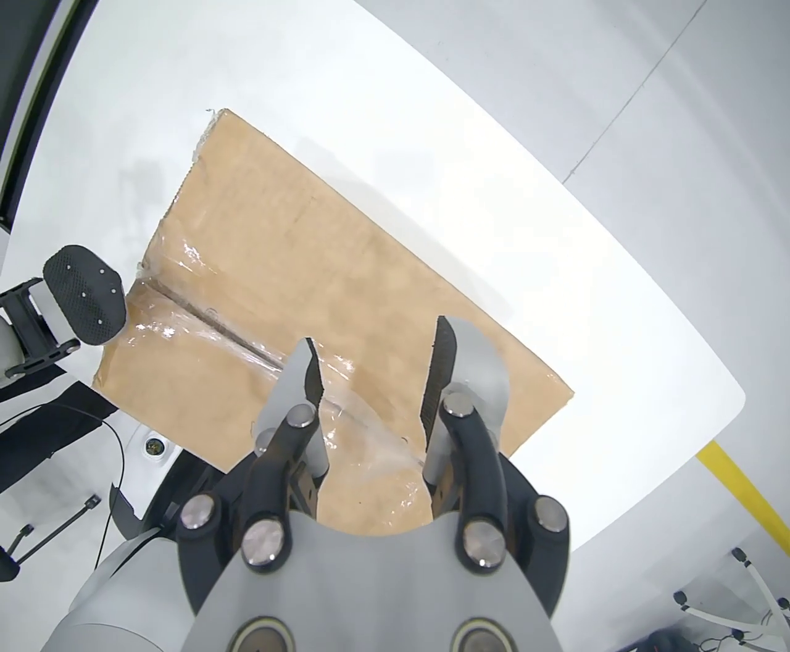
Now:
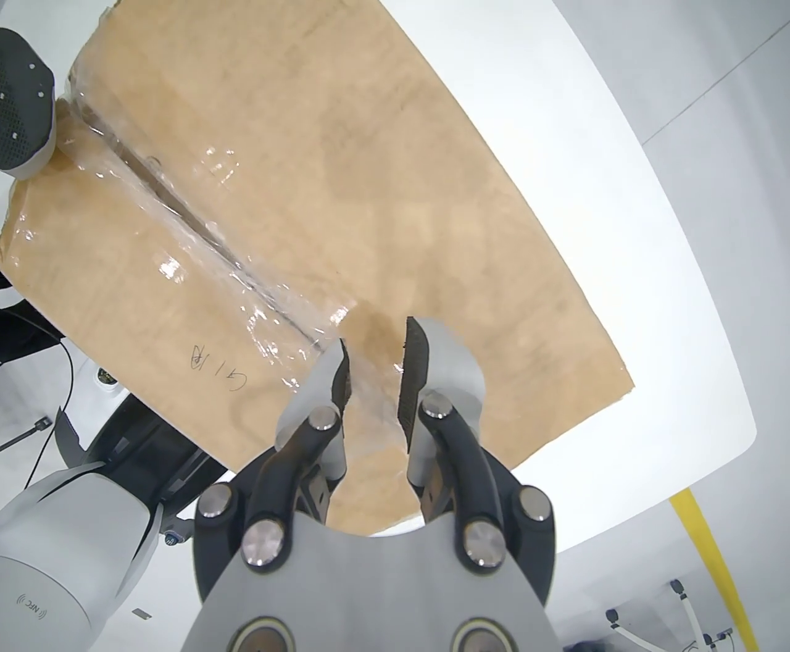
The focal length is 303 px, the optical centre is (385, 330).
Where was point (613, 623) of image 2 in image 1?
[683, 605]
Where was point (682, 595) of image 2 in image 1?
[746, 562]
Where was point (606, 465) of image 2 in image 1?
[610, 448]
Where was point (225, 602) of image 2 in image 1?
on the gripper
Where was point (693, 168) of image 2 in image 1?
[648, 150]
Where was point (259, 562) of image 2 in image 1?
on the gripper
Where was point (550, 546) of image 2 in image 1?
on the gripper
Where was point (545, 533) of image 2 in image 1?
on the gripper
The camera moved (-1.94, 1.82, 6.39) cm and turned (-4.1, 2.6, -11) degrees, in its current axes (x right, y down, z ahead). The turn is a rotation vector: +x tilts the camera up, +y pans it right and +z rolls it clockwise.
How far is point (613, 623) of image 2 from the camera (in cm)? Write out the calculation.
Same point in image 1: (683, 605)
Lens distortion: too large to triangulate
Depth ≈ 134.7 cm
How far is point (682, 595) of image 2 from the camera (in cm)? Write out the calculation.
Same point in image 1: (746, 562)
Lens distortion: too large to triangulate
Depth ≈ 126.5 cm
